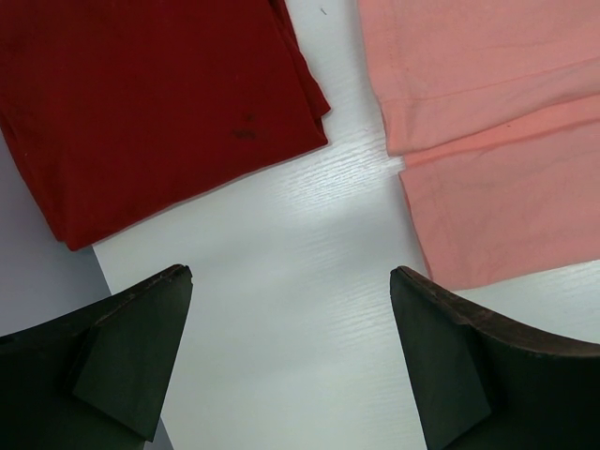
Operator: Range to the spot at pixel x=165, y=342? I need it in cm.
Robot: Approximately 12cm.
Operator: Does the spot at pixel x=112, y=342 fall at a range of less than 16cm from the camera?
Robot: yes
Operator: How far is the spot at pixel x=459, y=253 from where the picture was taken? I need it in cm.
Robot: Somewhere near 27cm.
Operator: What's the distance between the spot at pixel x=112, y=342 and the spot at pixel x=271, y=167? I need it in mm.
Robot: roughly 225mm
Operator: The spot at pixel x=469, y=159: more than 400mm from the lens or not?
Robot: no
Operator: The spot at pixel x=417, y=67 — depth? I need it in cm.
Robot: Roughly 25cm from the viewpoint.
